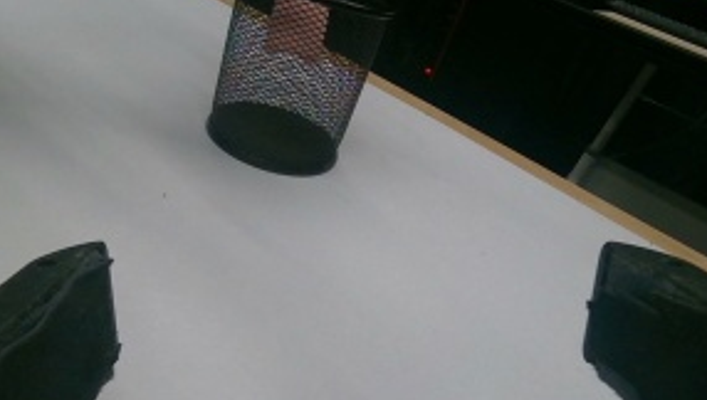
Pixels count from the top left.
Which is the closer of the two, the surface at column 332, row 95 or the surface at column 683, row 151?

The surface at column 332, row 95

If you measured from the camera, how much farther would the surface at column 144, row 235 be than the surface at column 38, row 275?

Around 0.148 meters

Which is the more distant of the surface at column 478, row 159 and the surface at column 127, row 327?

The surface at column 478, row 159

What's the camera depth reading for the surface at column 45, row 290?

Around 0.066 meters

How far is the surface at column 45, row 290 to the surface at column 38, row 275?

Around 0.006 meters

